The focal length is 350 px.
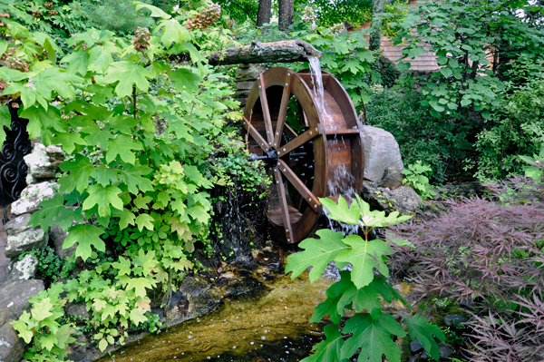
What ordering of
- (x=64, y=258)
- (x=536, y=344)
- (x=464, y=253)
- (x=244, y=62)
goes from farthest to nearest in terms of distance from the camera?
(x=244, y=62)
(x=64, y=258)
(x=464, y=253)
(x=536, y=344)

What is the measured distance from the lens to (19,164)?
412cm

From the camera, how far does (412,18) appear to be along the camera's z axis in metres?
5.08

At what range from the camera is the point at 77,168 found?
2324mm

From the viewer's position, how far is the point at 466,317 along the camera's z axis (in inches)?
86.7

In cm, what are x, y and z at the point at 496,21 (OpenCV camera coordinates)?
(335, -238, 525)

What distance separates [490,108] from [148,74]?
199 inches

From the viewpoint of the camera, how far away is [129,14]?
6.02m

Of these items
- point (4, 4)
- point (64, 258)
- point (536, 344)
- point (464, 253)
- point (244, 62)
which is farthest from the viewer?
point (244, 62)

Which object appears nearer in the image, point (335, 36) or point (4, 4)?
point (4, 4)

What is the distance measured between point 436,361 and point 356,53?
4606 mm

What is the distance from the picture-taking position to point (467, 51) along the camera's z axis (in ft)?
18.2

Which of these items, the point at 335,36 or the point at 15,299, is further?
the point at 335,36

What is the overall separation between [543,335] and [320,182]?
283cm

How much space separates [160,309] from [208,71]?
219 cm

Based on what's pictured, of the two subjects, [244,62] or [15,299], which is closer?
[15,299]

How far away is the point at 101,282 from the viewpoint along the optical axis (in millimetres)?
2750

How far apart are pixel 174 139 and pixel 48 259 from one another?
142 cm

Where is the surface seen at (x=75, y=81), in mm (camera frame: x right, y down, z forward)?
(-1035, -526, 1855)

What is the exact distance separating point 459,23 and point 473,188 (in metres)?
2.46

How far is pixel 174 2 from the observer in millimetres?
8641

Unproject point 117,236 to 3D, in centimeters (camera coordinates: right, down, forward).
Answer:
(-129, 46, 294)

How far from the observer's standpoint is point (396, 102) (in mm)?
6430
